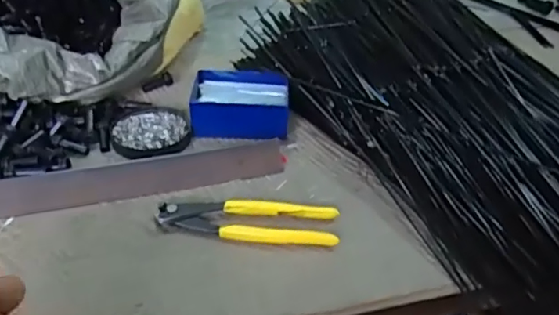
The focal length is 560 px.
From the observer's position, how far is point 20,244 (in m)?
0.503

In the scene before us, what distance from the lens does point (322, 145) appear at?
0.640 m

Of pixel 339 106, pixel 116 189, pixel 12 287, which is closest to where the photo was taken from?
pixel 12 287

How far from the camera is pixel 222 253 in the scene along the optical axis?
0.496 meters

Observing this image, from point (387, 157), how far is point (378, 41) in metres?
0.182

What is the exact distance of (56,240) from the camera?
504mm

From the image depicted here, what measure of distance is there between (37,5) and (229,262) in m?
0.495

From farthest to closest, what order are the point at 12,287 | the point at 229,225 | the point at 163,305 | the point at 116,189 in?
1. the point at 116,189
2. the point at 229,225
3. the point at 163,305
4. the point at 12,287

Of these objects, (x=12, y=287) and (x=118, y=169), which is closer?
(x=12, y=287)

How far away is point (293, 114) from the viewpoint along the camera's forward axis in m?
0.685

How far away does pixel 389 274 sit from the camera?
47.8cm

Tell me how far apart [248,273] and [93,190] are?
0.606ft

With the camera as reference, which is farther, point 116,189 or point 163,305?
point 116,189

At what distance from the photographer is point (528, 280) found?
45.7cm

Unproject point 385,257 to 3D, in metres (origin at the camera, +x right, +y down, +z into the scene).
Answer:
(0.094, 0.089, 0.496)

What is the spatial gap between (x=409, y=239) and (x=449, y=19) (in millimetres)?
315

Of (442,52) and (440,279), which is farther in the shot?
(442,52)

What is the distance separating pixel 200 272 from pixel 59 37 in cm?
48.0

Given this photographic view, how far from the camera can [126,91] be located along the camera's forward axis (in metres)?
0.685

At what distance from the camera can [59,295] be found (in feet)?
1.474

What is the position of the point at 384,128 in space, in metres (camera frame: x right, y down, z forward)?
(0.112, -0.031, 0.593)

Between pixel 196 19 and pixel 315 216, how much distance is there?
45.3 cm

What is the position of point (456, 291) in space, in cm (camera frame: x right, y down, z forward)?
(15.0, 11.4, 47.0)
